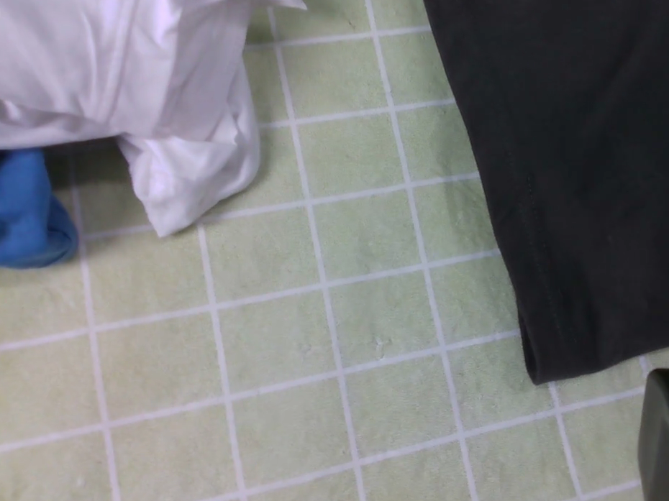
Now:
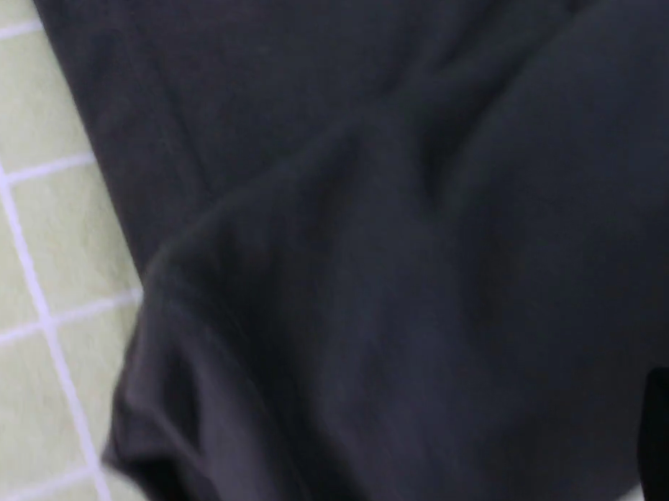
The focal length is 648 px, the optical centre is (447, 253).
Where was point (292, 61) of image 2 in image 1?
[555, 54]
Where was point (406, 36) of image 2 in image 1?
[623, 44]
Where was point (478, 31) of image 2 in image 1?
[668, 44]
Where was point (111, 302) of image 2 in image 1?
[445, 182]
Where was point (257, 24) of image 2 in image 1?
[537, 32]
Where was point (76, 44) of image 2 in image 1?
[443, 36]
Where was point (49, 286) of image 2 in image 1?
[414, 168]
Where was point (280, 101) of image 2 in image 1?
[547, 76]
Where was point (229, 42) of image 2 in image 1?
[521, 41]
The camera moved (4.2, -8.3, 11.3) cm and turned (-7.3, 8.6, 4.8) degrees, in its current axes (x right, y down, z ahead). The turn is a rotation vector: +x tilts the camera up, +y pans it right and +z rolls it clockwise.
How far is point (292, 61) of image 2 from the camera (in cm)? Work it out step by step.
In image 1: (555, 54)
Lens distortion: small
Without the rotation = (555, 54) rotated by (7.3, -8.6, -4.8) degrees = (438, -42)
Disparity in x = 438 - 292 = 146 px
Pixels from centre = 438 - 447 = -9 px
Depth = (focal length * move right - pixels from centre * move ahead) / disparity = (648 * 4.2 - (-9) * 11.3) / 146 = (2721.6 - (-101.7)) / 146 = 2823.3 / 146 = 19.3 cm
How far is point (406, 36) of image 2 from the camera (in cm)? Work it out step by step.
In image 1: (623, 44)
Lens distortion: small
Without the rotation = (623, 44) rotated by (7.3, -8.6, -4.8) degrees = (506, -55)
Disparity in x = 506 - 406 = 100 px
Pixels from centre = 506 - 447 = 59 px
Depth = (focal length * move right - pixels from centre * move ahead) / disparity = (648 * 4.2 - 59 * 11.3) / 100 = (2721.6 - 666.7) / 100 = 2054.9 / 100 = 20.5 cm
